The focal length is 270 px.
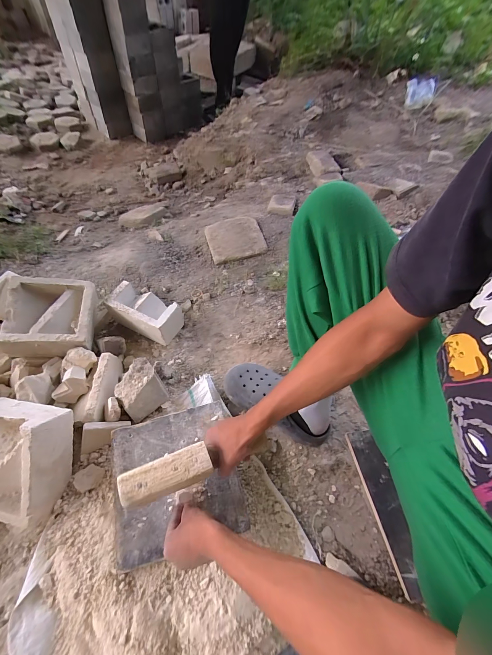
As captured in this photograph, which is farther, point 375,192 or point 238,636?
point 375,192

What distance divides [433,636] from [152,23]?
2.682m

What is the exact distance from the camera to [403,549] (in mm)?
434

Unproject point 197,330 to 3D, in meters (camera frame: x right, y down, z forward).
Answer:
(-0.153, 0.012, 0.807)

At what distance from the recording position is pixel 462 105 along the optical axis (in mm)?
1682

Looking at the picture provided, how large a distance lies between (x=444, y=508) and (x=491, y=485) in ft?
0.266

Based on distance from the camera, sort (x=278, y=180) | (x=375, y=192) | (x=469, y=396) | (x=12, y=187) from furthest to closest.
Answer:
(x=12, y=187), (x=278, y=180), (x=375, y=192), (x=469, y=396)

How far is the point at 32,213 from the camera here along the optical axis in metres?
1.407

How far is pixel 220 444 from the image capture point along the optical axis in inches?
17.71

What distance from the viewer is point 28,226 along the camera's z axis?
52.55 inches

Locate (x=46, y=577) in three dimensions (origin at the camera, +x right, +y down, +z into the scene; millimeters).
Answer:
(-356, 445, 436)

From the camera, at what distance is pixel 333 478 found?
0.597 m

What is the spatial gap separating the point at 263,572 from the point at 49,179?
2.198 metres

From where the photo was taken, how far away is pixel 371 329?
14.01 inches

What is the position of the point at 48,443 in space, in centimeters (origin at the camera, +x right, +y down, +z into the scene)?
(-38.4, 22.5, 48.1)

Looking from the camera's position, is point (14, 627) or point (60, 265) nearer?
point (14, 627)

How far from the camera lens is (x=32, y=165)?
164.4 cm

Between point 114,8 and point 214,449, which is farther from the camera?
point 114,8

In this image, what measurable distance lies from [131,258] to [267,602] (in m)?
0.965

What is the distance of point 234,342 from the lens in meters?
0.782

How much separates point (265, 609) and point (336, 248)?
1.448ft

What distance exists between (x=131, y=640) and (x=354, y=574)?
390 mm

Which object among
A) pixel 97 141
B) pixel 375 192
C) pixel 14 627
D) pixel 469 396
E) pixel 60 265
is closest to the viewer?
pixel 469 396
